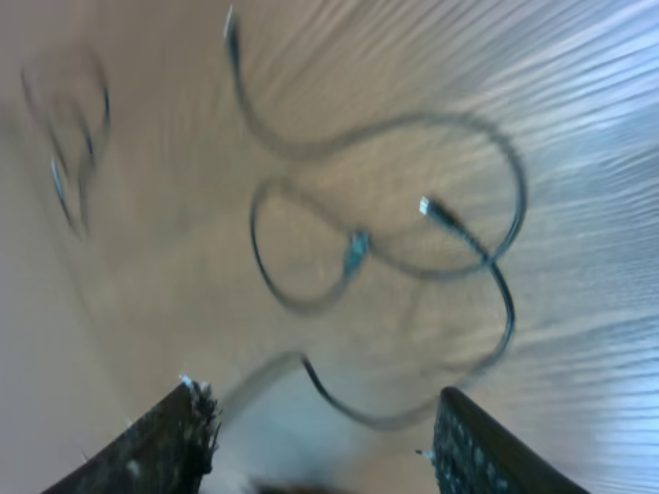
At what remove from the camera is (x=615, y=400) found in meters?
0.288

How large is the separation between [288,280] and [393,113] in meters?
0.212

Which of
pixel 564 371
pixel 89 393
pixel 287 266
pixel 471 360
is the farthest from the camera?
pixel 89 393

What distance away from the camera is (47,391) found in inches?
33.50

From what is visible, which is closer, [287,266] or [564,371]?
[564,371]

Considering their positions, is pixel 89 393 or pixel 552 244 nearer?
pixel 552 244

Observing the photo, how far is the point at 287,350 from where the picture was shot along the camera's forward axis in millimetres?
506

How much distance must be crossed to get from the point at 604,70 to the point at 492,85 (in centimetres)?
6.2

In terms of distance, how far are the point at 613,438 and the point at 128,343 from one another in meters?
0.780

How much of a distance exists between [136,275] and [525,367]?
0.605 metres

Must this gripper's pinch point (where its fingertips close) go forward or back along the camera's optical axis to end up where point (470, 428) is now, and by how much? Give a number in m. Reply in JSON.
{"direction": "back", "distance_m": 0.021}

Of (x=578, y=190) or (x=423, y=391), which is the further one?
(x=423, y=391)

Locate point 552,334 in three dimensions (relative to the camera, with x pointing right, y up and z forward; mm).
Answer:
(152, -59, 302)

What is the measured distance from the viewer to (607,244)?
0.870 ft

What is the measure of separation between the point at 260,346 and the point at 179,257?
17.6 cm

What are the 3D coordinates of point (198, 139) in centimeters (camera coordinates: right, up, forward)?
(-14.8, 12.2, 50.3)

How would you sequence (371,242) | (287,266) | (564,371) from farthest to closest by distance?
1. (287,266)
2. (371,242)
3. (564,371)

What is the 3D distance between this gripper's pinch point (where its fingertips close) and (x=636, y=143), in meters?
0.241

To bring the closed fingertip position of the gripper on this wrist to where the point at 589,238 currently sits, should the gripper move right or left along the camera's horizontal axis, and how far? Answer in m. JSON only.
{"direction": "right", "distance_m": 0.159}

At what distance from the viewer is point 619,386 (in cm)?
28.4

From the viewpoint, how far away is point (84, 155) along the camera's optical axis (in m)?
0.720

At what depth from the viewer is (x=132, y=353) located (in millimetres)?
833

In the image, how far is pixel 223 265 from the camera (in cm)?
54.2

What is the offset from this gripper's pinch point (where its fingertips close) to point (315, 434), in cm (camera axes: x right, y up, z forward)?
(-1.6, -18.4, 42.4)

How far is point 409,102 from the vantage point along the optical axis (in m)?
0.322

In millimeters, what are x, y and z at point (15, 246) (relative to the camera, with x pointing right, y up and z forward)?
(-615, 1, 864)

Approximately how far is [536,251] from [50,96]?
806mm
